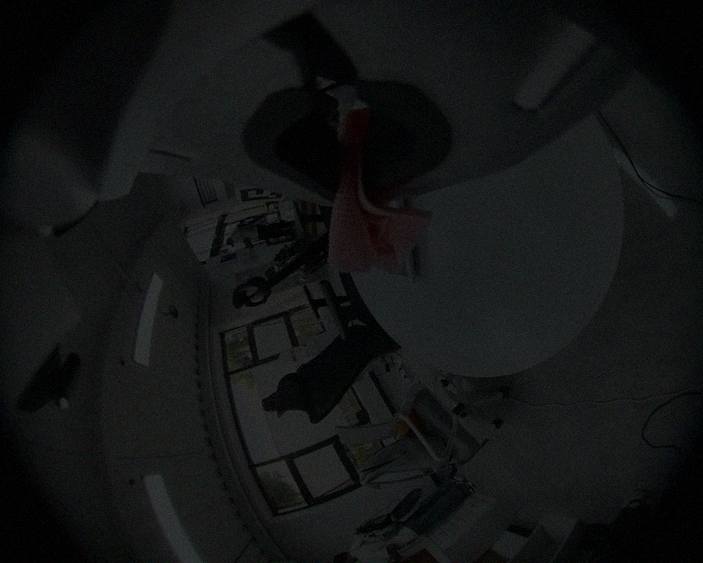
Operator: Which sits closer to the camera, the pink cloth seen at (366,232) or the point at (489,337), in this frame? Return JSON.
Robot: {"estimate": "pink cloth seen at (366,232)"}
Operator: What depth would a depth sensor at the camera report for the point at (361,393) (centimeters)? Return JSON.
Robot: {"estimate_cm": 261}
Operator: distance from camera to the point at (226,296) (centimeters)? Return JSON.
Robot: {"estimate_cm": 328}
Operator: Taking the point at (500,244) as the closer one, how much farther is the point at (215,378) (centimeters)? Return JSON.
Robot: {"estimate_cm": 216}
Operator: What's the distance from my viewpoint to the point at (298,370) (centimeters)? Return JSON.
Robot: {"estimate_cm": 105}
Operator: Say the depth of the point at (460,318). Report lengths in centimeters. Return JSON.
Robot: {"estimate_cm": 20}
